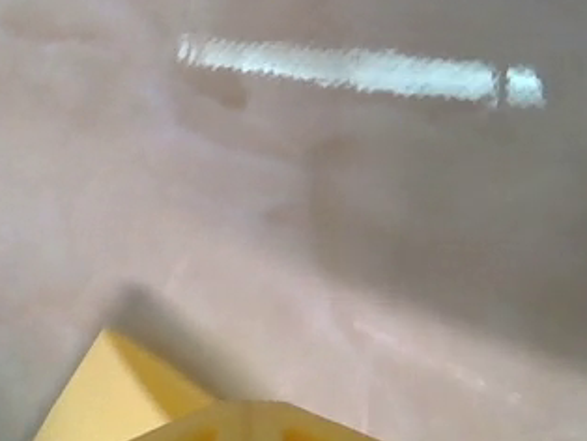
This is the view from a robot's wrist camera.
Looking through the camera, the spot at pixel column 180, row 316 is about 12.7 cm away.
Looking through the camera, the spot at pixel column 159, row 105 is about 11.8 cm away.
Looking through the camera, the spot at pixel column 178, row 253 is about 12.4 cm away.
